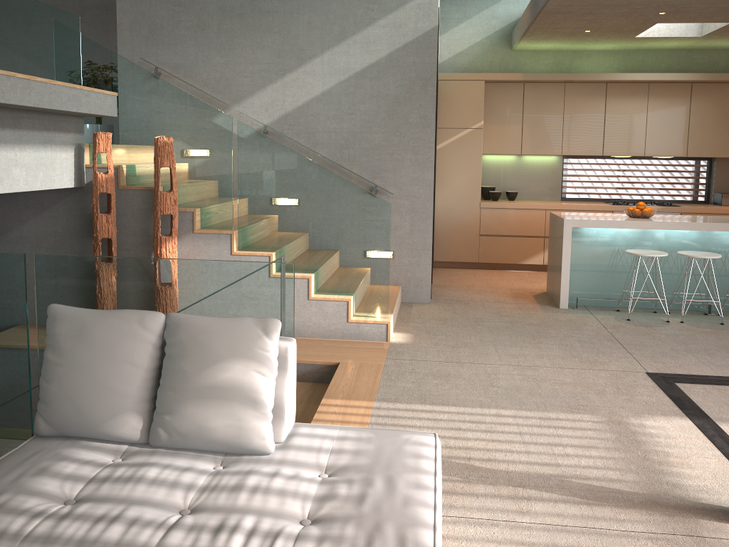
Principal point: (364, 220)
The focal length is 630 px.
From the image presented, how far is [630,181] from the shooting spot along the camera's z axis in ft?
28.8

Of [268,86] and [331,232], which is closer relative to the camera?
[331,232]

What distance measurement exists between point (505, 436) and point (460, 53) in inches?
252

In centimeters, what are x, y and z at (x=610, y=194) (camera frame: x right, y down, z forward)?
(345, -37, 882)

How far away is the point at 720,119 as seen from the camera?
8042 mm

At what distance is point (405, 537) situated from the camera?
1.80m

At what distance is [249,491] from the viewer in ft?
6.67

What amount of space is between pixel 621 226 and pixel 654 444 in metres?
3.18

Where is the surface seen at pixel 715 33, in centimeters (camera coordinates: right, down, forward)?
(406, -216, 728)

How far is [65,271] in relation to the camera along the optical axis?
10.3 feet

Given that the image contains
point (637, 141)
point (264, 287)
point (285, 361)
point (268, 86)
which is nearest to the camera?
point (285, 361)

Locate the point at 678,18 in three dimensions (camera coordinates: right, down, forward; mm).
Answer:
(3248, -2092, 6501)

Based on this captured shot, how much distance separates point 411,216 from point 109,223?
9.34 ft

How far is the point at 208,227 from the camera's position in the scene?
5.24 metres

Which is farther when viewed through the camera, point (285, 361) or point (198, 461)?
point (285, 361)

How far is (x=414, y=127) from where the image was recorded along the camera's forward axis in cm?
627

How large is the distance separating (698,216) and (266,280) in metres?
5.40

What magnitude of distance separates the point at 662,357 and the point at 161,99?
14.6 ft

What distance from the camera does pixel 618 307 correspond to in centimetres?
620

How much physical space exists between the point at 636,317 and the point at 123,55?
577 cm

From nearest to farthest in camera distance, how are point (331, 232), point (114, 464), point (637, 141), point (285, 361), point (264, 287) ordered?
1. point (114, 464)
2. point (285, 361)
3. point (264, 287)
4. point (331, 232)
5. point (637, 141)

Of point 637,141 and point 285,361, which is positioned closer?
point 285,361

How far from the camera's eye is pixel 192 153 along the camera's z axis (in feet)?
17.0
